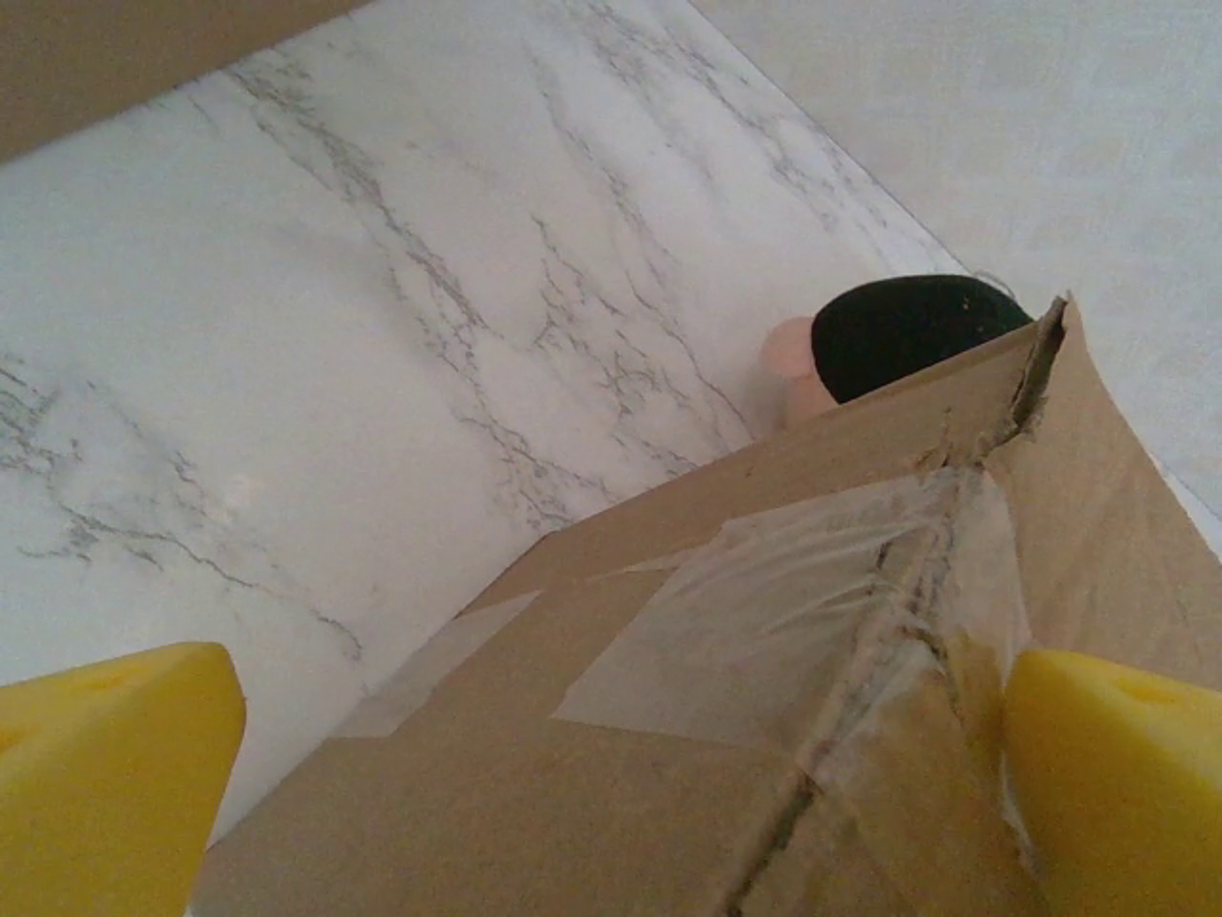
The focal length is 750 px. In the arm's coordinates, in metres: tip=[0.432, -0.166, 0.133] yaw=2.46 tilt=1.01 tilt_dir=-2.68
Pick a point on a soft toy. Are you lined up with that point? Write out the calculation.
Soft toy: pixel (884, 329)
Where the gripper would land, going straight down: (454, 702)
Error right in the picture ≈ 0.151 m
Error up in the picture ≈ 0.131 m
Picture right, in the arm's axes = (cos(yaw), sin(yaw)) = (cos(2.46), sin(2.46)) = (-0.777, 0.630)
Picture up, in the arm's axes = (-sin(yaw), cos(yaw)) = (-0.630, -0.777)
Move = error right × picture right + error up × picture up = 0.151 × (-0.777, 0.630) + 0.131 × (-0.630, -0.777) = (-0.200, -0.007) m
New position = tip + move = (0.432, -0.166) + (-0.200, -0.007) = (0.232, -0.173) m
Distance to move = √((-0.200)² + (-0.007)²) = 0.200 m
Lined up (within 0.02 m)? 0.200 ≥ 0.02, so no
